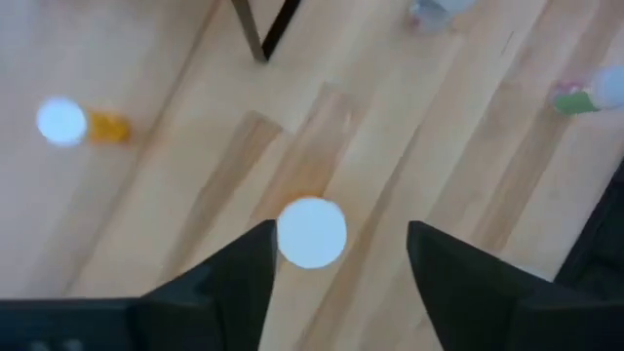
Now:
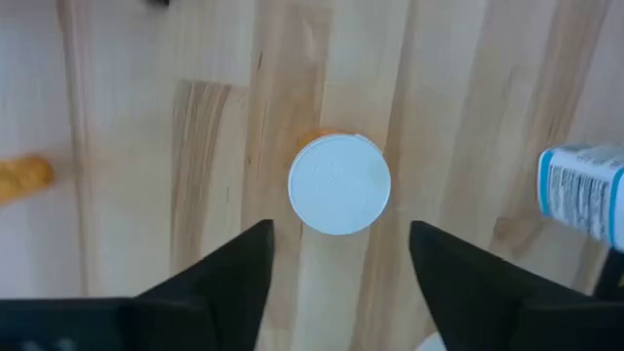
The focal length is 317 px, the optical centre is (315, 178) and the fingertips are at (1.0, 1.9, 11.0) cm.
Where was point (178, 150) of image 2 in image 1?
[226, 156]
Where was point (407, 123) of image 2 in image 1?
[389, 204]
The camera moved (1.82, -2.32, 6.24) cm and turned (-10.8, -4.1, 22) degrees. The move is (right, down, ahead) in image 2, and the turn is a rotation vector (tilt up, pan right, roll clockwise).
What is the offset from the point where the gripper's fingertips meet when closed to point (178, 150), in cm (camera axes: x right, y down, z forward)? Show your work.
Same point in image 1: (226, 156)
Lens distortion: small
Without the rotation = (226, 156) rotated by (10.8, 4.1, -22) degrees = (235, 128)
Disparity in x = 235 - 178 = 57 px
Pixels from centre = 235 - 315 = -80 px
Depth = (focal length · move right - pixels from centre · move ahead) / disparity = (317 · 1.82 - (-80) · 6.24) / 57 = (576.94 - (-499.2)) / 57 = 1076.14 / 57 = 18.9 cm
Right of the camera = (x - centre x) · depth / focal length = (178 - 315) · 18.9 / 317 = -8.2 cm
Down from the camera = (y - centre y) · depth / focal length = (150 - 178) · 18.9 / 317 = -1.7 cm
Offset = (right, down, depth) - fingertips = (-8.2, -1.7, 18.9) - (1.0, 1.9, 11.0) = (-9.2, -3.6, 7.9) cm
Between the fingers? no
